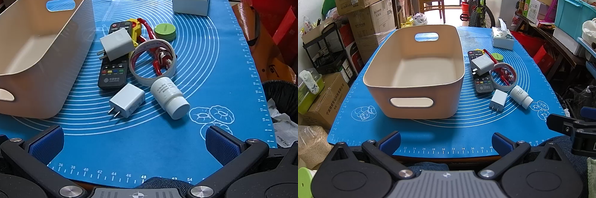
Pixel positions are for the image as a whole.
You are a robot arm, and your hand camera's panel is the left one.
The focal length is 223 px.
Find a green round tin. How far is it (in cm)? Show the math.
Pixel: (165, 31)
Endpoints: (154, 32), (176, 32)
Span in the image = 176 - 154 = 22 px
Physical span ≈ 4.7 cm
Depth = focal length × physical span / span in the image = 223 × 4.7 / 22 = 47.6 cm
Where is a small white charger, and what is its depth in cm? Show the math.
Pixel: (127, 101)
Endpoints: (116, 111), (139, 88)
Span in the image = √((139 - 116)² + (111 - 88)²) = 33 px
Physical span ≈ 5.1 cm
Depth = focal length × physical span / span in the image = 223 × 5.1 / 33 = 34.5 cm
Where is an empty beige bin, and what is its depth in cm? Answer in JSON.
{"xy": [44, 34], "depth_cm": 53.8}
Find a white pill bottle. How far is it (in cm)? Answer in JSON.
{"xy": [169, 94], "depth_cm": 31.9}
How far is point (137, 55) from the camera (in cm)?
41.8
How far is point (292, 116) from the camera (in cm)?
59.6
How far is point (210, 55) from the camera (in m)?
0.43
